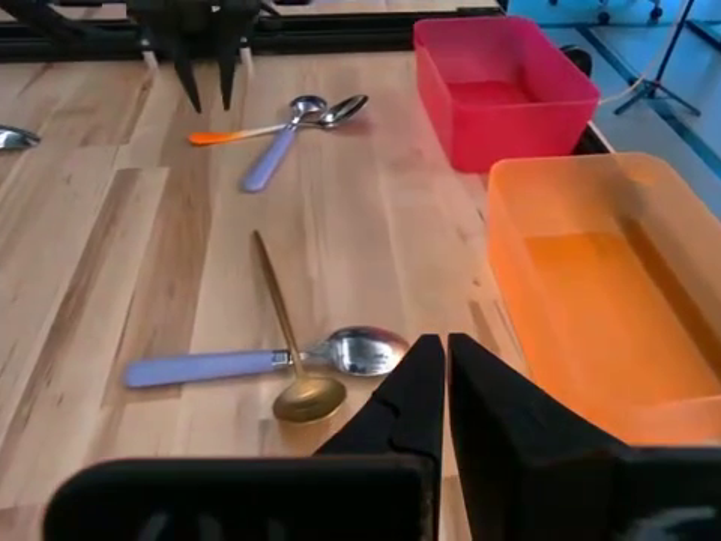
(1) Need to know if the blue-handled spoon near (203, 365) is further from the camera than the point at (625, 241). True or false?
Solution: false
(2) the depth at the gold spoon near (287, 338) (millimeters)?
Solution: 303 mm
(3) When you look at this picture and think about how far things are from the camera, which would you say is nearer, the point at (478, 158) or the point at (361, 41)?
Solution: the point at (478, 158)
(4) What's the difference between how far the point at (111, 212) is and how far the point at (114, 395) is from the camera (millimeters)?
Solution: 111 mm
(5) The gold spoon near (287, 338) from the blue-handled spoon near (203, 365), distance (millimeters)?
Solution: 50 mm
